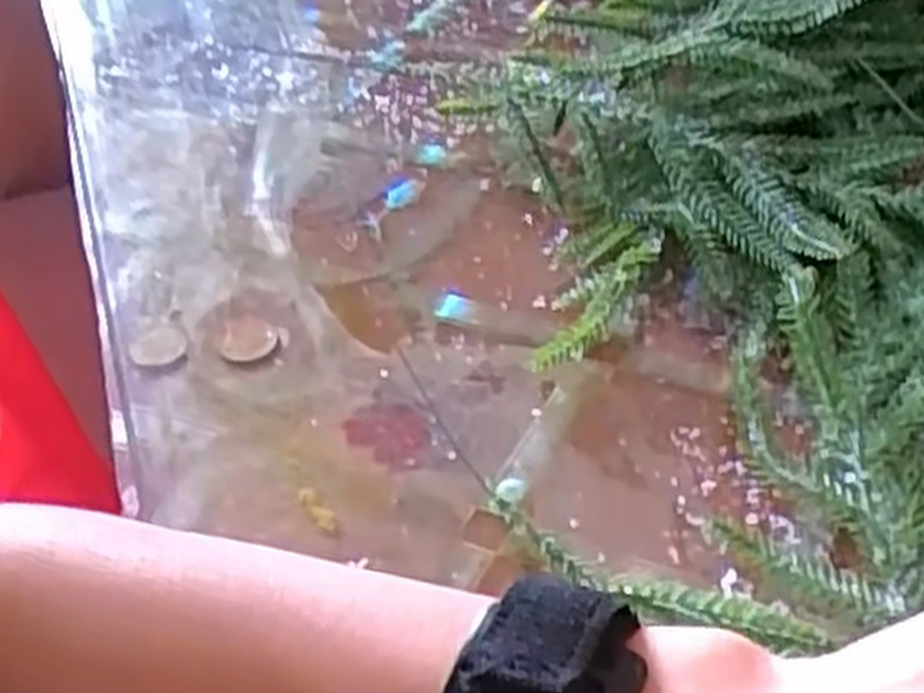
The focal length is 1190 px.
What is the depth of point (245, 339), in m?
0.393
